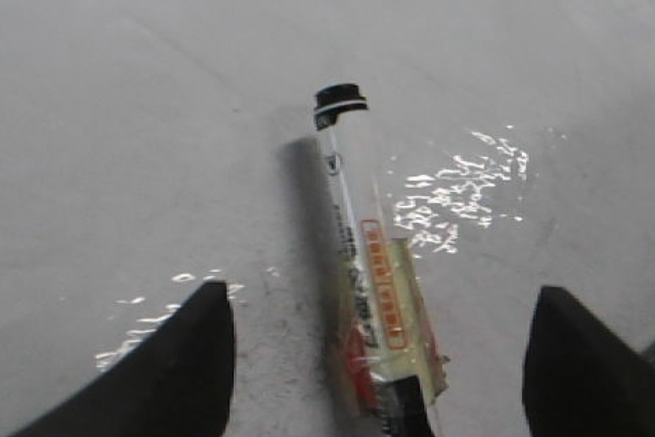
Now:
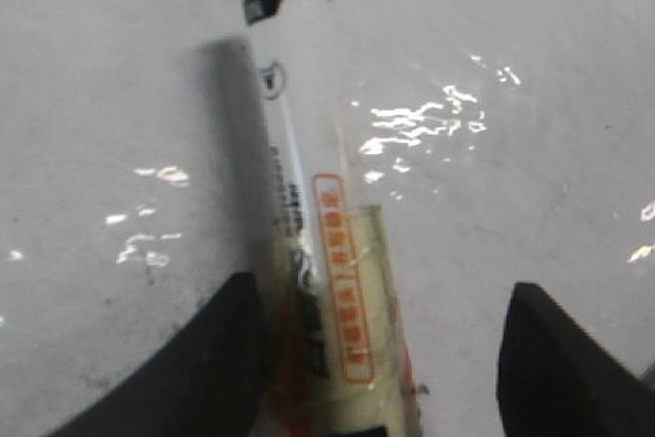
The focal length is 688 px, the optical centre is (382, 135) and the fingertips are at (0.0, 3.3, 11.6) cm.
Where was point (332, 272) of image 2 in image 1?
[375, 281]
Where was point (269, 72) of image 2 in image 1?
[332, 158]
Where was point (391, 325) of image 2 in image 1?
[416, 313]
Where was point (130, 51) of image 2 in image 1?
[248, 150]
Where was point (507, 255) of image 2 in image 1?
[508, 274]
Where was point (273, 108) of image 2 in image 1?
[335, 180]
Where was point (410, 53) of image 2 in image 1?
[427, 135]
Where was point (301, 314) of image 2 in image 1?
[358, 309]
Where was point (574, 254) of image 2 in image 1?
[562, 272]
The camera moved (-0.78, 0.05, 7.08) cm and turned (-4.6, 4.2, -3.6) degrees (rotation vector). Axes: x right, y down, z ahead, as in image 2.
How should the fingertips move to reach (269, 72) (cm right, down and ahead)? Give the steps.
Same point in image 1: (332, 158)
Lens distortion: small
With the camera's turn undone = (332, 158) rotated by (4.6, -4.2, 3.6) degrees = (281, 98)
Parallax in y = 98 - 72 = 26 px
Pixels from centre = 98 - 135 = -37 px
Depth = (focal length * move down - pixels from centre * move ahead) / parallax = (688 * 0.05 - (-37) * 7.08) / 26 = (34.4 - (-261.96)) / 26 = 296.36 / 26 = 11.4 cm
Right of the camera = (x - centre x) * depth / focal length = (269 - 382) * 11.4 / 688 = -1.9 cm
Down from the camera = (y - centre y) * depth / focal length = (72 - 135) * 11.4 / 688 = -1.0 cm
From the fingertips = (right, down, depth) - fingertips = (-1.9, -1.0, 11.4) - (0.0, 3.3, 11.6) = (-1.9, -4.3, -0.2) cm
If I closed now, would that point be between the fingertips? no
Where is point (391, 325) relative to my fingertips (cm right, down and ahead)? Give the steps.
Same point in image 1: (416, 313)
Lens distortion: small
With the camera's turn undone = (416, 313) rotated by (4.6, -4.2, 3.6) degrees = (356, 255)
Parallax in y = 255 - 325 = -70 px
Pixels from centre = 255 - 135 = 120 px
Depth = (focal length * move down - pixels from centre * move ahead) / parallax = (688 * 0.05 - 120 * 7.08) / (-70) = (34.4 - 849.6) / (-70) = -815.2 / (-70) = 11.6 cm
Right of the camera = (x - centre x) * depth / focal length = (391 - 382) * 11.6 / 688 = 0.2 cm
Down from the camera = (y - centre y) * depth / focal length = (325 - 135) * 11.6 / 688 = 3.2 cm
From the fingertips = (right, down, depth) - fingertips = (0.2, 3.2, 11.6) - (0.0, 3.3, 11.6) = (0.2, -0.1, 0.0) cm
If I closed now, would that point be between the fingertips? yes
